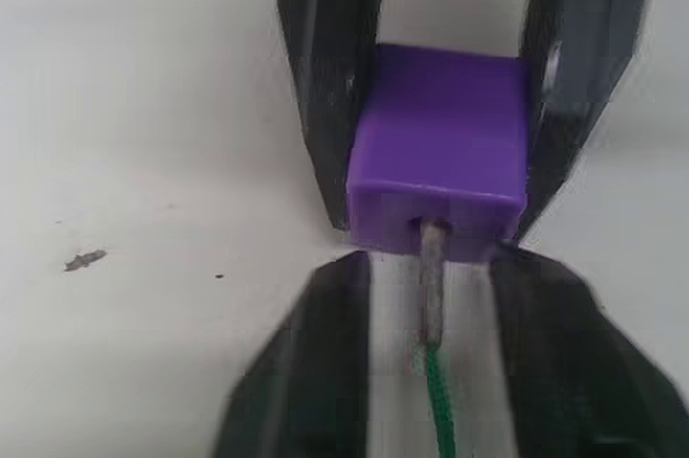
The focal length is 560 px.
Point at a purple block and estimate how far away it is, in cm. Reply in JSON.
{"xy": [440, 145], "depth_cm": 8.9}
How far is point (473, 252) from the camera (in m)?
0.10
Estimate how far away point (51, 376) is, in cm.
9.6
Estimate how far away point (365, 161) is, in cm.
8.8
